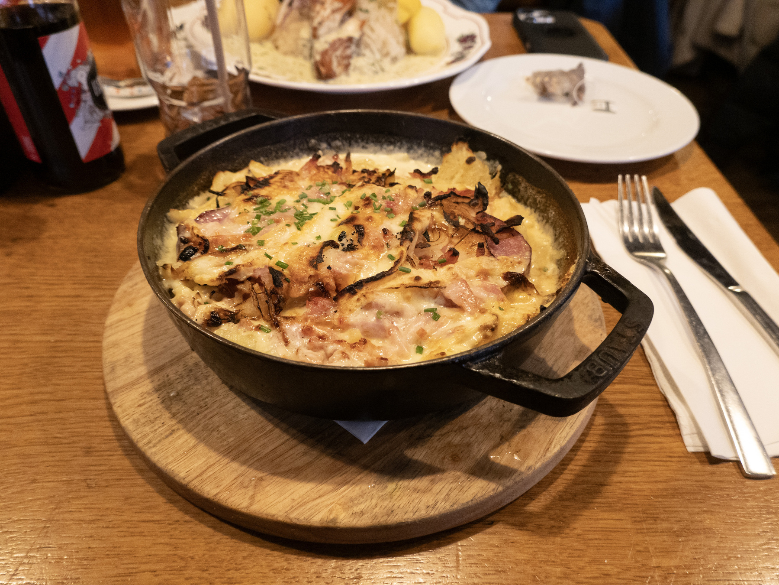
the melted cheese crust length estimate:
18.4 centimeters
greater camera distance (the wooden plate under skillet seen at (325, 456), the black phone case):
the black phone case
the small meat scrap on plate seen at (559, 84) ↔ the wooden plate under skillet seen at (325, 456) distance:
37.3 centimeters
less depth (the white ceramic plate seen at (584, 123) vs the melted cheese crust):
the melted cheese crust
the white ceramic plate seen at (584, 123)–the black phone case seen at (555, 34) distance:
17.6 centimeters
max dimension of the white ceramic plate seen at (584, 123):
19.9 centimeters
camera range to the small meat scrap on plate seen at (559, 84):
49.2 centimeters
